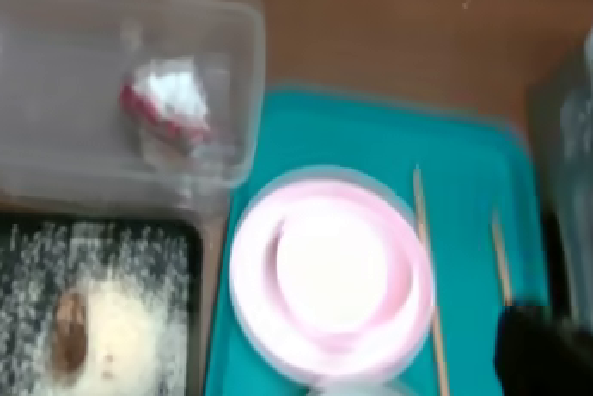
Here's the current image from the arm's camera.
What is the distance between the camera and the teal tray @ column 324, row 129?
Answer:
59.2cm.
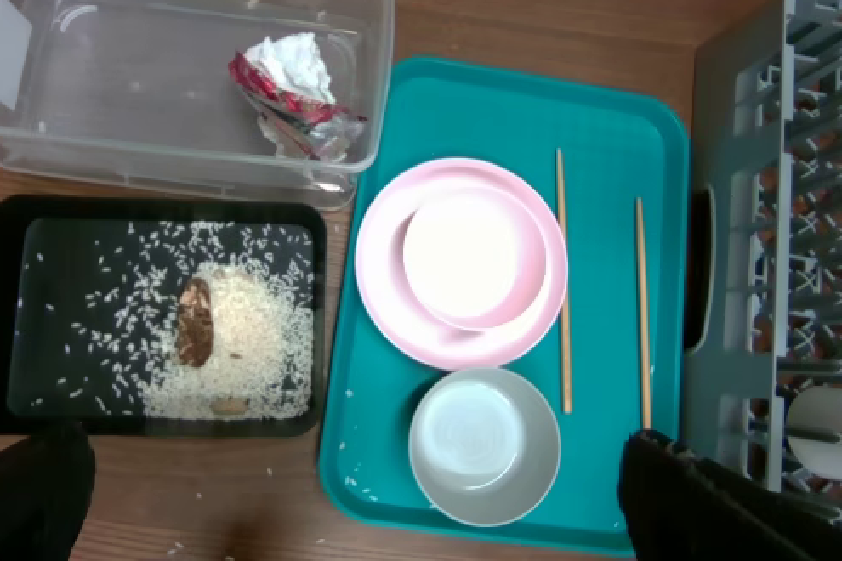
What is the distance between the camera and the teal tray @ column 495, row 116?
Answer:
52.5cm.
